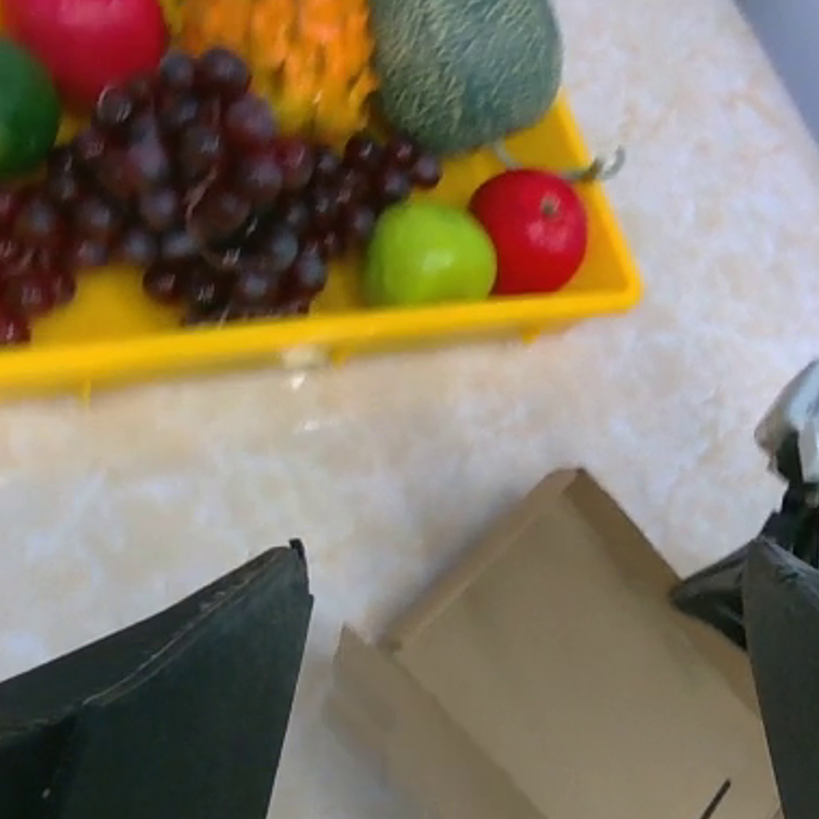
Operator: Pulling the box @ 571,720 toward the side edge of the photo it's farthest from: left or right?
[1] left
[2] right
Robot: 1
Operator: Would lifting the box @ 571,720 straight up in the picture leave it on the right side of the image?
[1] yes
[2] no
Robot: 1
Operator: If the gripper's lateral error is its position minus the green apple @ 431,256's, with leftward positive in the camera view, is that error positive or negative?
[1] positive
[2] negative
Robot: 2
